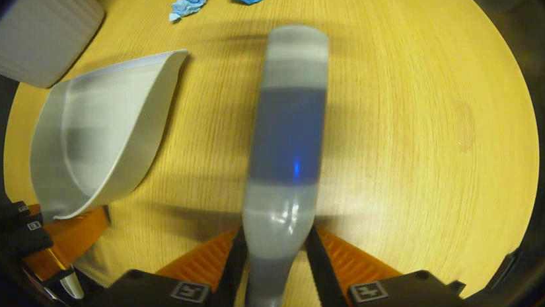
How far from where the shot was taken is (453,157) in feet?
0.448

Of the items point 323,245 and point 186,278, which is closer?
point 186,278

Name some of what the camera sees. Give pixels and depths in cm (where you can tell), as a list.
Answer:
- bin (37, 38)
- small grey broom (289, 121): 10.9 cm

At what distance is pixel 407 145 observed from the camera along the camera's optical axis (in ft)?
0.464

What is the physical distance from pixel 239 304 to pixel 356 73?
9.54 inches

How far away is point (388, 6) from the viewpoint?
155 mm

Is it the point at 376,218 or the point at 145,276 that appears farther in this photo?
the point at 376,218

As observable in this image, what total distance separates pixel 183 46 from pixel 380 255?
27.4cm

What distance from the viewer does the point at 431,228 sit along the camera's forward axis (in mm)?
133

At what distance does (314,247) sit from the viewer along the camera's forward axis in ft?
0.369

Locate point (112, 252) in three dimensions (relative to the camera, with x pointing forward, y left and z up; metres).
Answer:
(0.153, 0.171, -0.123)

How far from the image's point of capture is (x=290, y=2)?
0.535 ft

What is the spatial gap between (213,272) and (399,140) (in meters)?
0.159

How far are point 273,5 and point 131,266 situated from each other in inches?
13.21

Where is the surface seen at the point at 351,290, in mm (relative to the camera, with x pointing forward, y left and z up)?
(65, -32, -64)

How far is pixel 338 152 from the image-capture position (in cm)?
14.5

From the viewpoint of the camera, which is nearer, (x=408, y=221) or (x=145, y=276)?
(x=145, y=276)

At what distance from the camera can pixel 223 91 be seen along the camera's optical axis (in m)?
0.159
